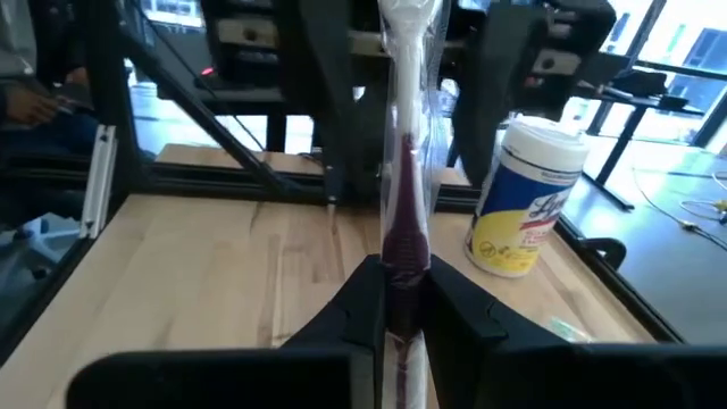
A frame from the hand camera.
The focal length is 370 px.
Query: how far away is the point at column 273, row 42 from the camera in this shot
Answer in a sentence.
Result: The point at column 273, row 42 is at a depth of 175 millimetres.
Query: Which is nearer to the camera, would you say: the wrapped toothbrush at column 404, row 170 or the point at column 347, row 133? Answer in a sentence.
Result: Depth-wise, of the wrapped toothbrush at column 404, row 170 and the point at column 347, row 133, the nearer is the wrapped toothbrush at column 404, row 170.
Query: Measured from the camera, is the point at column 443, row 65 farther than the point at column 585, row 216? Write 1 for yes and 0 for no.
Result: 0
Query: Which object has the greater depth, the point at column 89, row 369 or the point at column 125, row 19? Answer in a sentence.
Result: When the point at column 89, row 369 and the point at column 125, row 19 are compared by camera distance, the farther is the point at column 125, row 19.
Query: what's the real distance the point at column 89, row 369 to the wrapped toothbrush at column 404, row 170
Answer in a sentence.
Result: A string stretched from the point at column 89, row 369 to the wrapped toothbrush at column 404, row 170 would measure 68 millimetres.
Query: the depth at the point at column 105, row 200? Answer in a sentence.
Result: Along the camera's viewing axis, the point at column 105, row 200 is 496 millimetres out.
Query: Estimate how far the point at column 273, row 42 lies from the point at column 585, row 216 in the physical scene. Answer in a sentence.
Result: The distance from the point at column 585, row 216 to the point at column 273, row 42 is 2922 millimetres.
